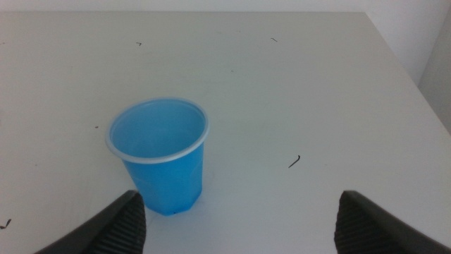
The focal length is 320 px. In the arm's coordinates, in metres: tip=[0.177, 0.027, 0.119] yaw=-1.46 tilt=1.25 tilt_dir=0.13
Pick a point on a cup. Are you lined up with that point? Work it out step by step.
Cup: at (157, 132)
Going straight down, the gripper lands: below the image
Gap right in the image: about -0.067 m
Gap up in the image: about 0.131 m
Image right, in the arm's axes = (cos(yaw), sin(yaw)) = (cos(-1.46), sin(-1.46)) = (0.111, -0.994)
Image up, in the arm's axes = (-sin(yaw), cos(yaw)) = (0.994, 0.111)
Move = gap right * image right + gap up * image up = -0.067 * (0.111, -0.994) + 0.131 * (0.994, 0.111) = (0.123, 0.081) m
New position = tip + move = (0.177, 0.027) + (0.123, 0.081) = (0.300, 0.108) m
Distance to move = sqrt(0.123^2 + 0.081^2) = 0.147 m
Lined up (within 0.02 m)? 0.147 >= 0.02, so no
